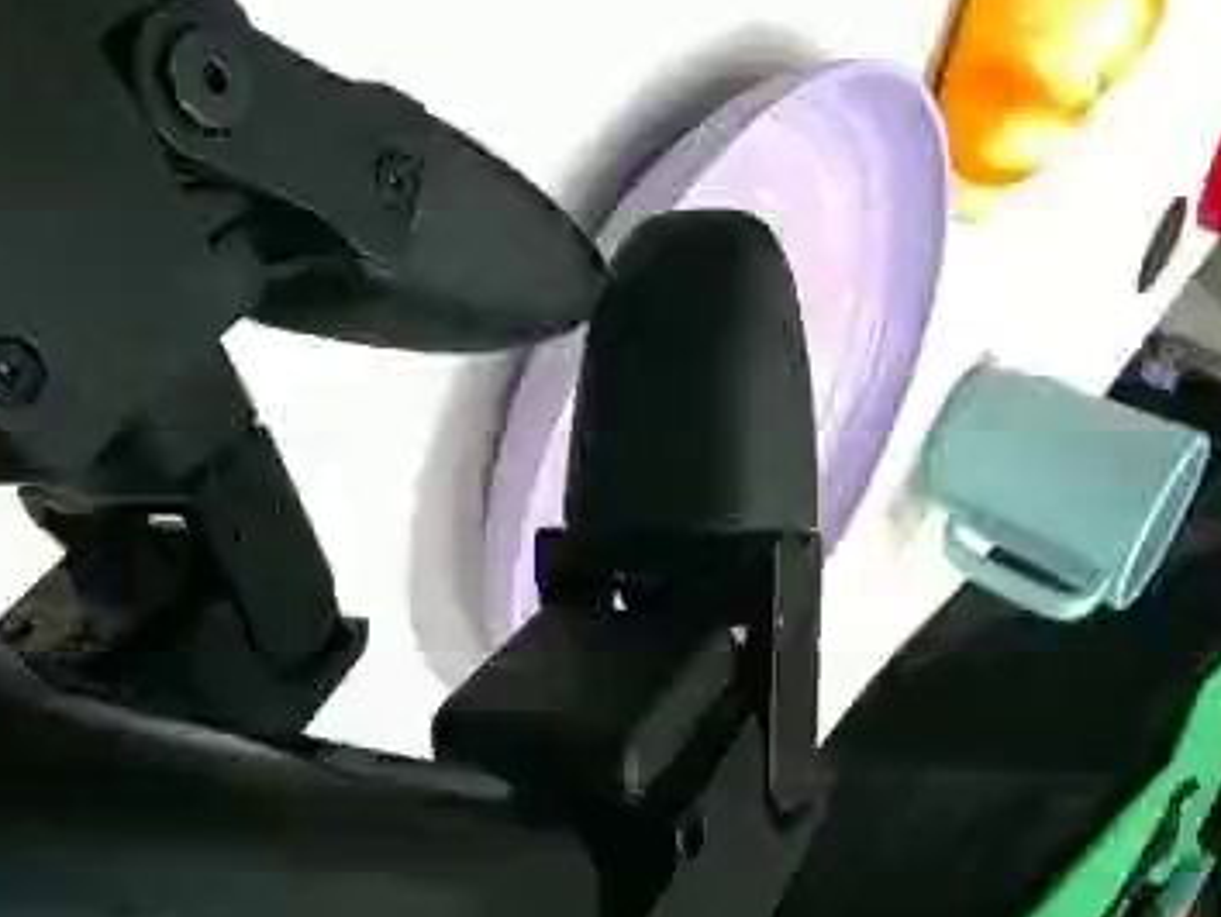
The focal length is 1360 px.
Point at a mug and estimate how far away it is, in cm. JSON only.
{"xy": [1067, 491], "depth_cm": 52.9}
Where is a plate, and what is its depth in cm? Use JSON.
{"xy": [843, 232], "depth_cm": 39.2}
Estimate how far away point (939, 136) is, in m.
0.37
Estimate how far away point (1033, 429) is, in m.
0.54
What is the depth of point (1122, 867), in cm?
100.9
